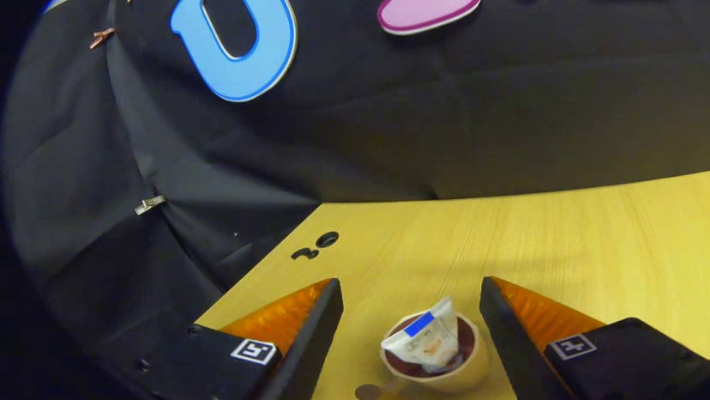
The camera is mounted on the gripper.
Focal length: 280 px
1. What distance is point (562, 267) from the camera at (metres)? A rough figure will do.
0.25 m
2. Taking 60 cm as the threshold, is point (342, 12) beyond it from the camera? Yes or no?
no
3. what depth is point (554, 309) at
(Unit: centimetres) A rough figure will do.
9 cm
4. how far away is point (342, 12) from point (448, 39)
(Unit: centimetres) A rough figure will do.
14 cm
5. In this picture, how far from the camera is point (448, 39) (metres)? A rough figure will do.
0.25 m
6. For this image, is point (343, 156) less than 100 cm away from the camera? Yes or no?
yes
